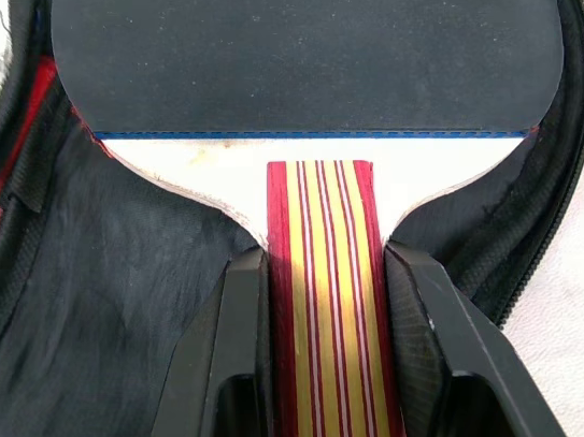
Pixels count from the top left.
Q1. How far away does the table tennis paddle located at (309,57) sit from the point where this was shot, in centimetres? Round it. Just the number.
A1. 12

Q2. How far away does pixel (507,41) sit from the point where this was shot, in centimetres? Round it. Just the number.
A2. 13

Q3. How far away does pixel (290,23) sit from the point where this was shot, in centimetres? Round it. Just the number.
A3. 13

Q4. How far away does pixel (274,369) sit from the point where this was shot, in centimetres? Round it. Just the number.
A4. 8

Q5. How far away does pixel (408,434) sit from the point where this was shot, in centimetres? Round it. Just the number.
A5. 7

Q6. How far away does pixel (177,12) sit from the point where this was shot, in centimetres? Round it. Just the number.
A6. 12

